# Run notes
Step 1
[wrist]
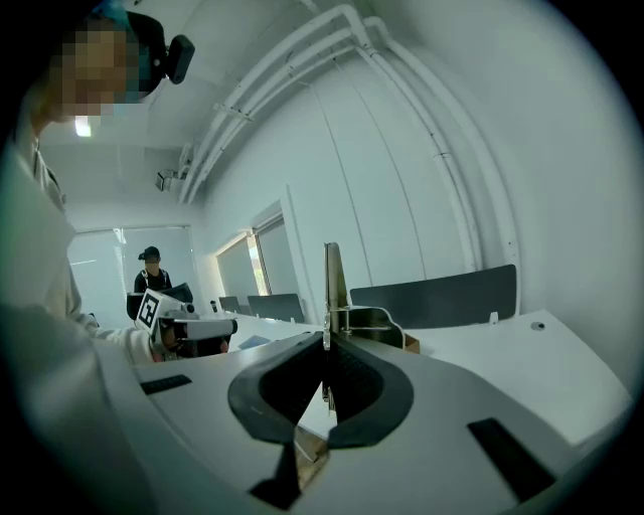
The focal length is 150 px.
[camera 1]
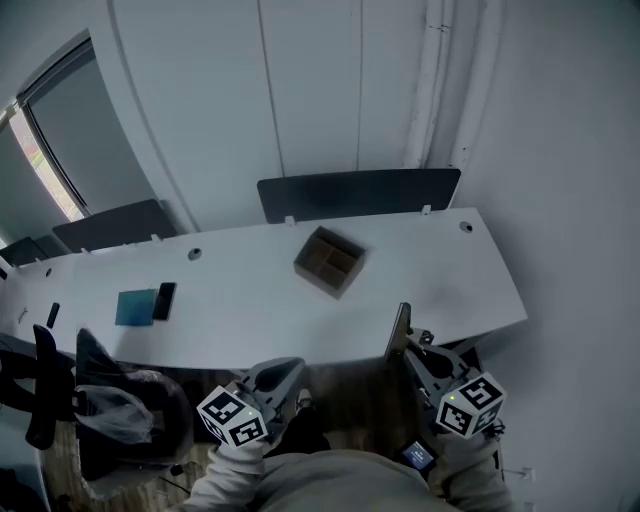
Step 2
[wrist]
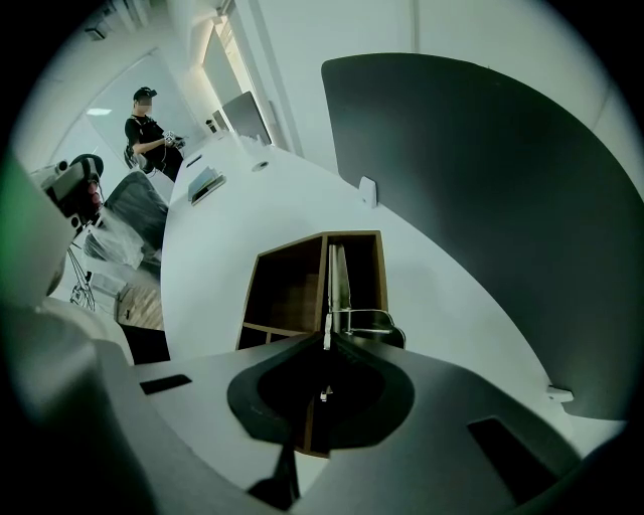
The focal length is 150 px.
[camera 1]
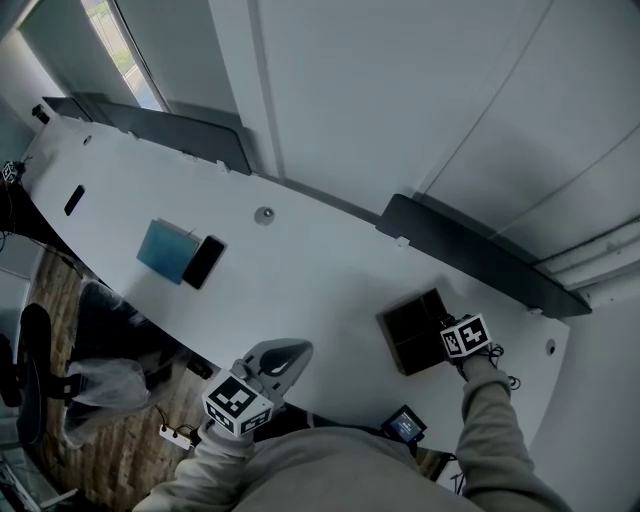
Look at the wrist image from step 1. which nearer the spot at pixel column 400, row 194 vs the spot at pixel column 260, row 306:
The spot at pixel column 400, row 194
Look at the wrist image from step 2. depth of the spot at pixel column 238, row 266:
30 cm
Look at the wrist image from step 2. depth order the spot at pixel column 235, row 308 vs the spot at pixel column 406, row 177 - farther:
The spot at pixel column 235, row 308
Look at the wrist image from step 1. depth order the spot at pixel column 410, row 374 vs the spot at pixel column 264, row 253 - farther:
The spot at pixel column 264, row 253
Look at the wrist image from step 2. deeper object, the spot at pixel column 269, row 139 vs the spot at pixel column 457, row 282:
The spot at pixel column 269, row 139
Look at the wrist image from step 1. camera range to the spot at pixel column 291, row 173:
112 cm
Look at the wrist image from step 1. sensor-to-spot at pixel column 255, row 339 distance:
93 cm
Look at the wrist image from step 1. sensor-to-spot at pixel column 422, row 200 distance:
67 cm
